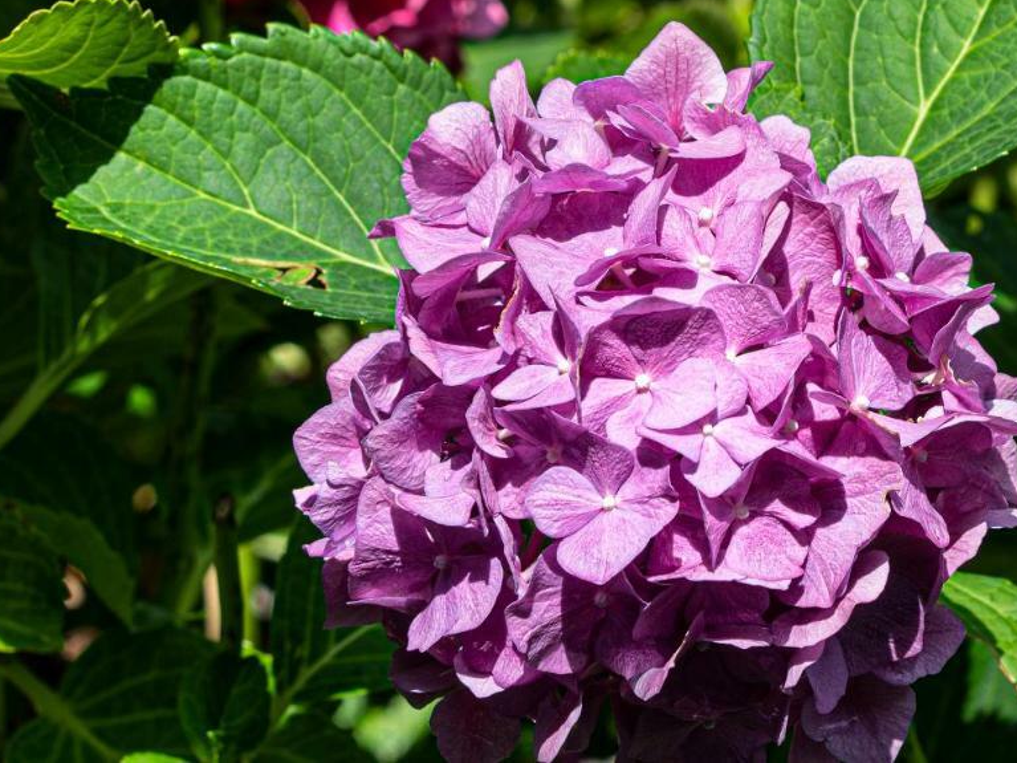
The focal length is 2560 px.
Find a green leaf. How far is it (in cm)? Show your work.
Location: (249, 163)
Edge pixels: (37, 157), (399, 166)
Apparent size = √((399 − 37)² + (166 − 157)²) = 362 px
Real size ≈ 8.6 cm
Distance from the camera = focal length × real size / apparent size = 2560 × 8.6 / 362 = 60.8 cm
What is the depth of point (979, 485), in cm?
53.9
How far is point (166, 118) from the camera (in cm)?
60.9
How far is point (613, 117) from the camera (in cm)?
55.7
